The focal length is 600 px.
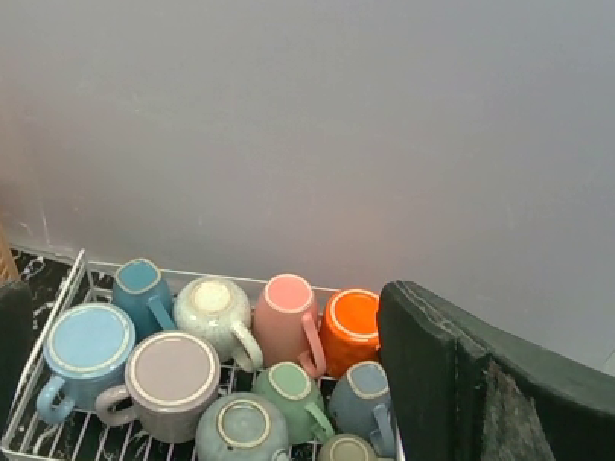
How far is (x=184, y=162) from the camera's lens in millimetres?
737

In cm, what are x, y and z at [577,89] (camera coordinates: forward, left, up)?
(57.0, -24.3, 12.9)

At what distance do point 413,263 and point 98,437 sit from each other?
439 mm

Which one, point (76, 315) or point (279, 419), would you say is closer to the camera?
point (279, 419)

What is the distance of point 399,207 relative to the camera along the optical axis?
0.71m

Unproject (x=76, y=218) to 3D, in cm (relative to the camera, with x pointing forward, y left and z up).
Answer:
(85.3, 34.1, 1.8)

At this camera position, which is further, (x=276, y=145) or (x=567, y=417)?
(x=276, y=145)

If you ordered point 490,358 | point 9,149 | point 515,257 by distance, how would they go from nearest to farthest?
1. point 490,358
2. point 515,257
3. point 9,149

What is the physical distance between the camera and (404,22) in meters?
0.57

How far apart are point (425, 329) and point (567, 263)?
0.65m

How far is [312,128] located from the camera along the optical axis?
26.17 inches

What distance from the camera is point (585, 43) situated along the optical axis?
54.2cm

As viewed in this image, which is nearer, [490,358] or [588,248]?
[490,358]

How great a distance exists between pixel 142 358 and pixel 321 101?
0.34m

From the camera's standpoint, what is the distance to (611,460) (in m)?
0.07

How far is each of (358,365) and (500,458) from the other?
578 mm

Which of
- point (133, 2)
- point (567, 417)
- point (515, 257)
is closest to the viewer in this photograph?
point (567, 417)

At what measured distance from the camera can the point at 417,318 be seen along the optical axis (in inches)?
4.88

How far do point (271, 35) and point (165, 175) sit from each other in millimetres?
249

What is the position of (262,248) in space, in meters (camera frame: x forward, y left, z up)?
(0.805, 0.062, -0.025)

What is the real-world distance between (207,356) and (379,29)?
1.248 feet

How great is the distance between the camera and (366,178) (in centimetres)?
69.3

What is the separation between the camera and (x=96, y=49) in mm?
656
